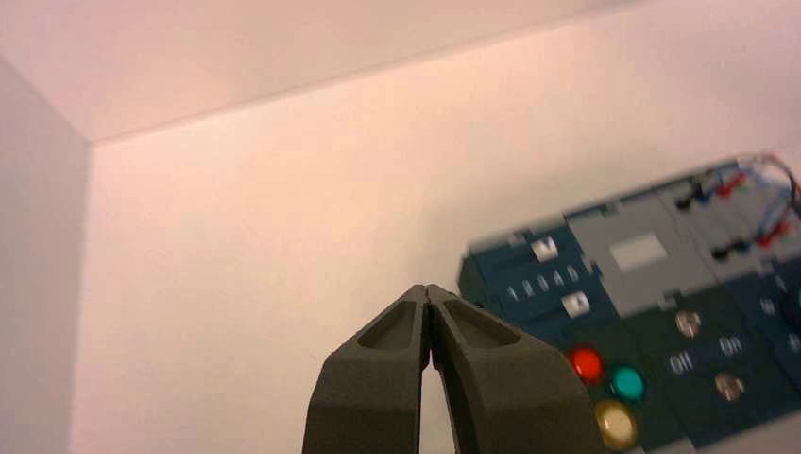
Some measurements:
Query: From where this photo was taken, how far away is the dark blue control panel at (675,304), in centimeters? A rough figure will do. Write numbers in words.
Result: Thirty-six centimetres
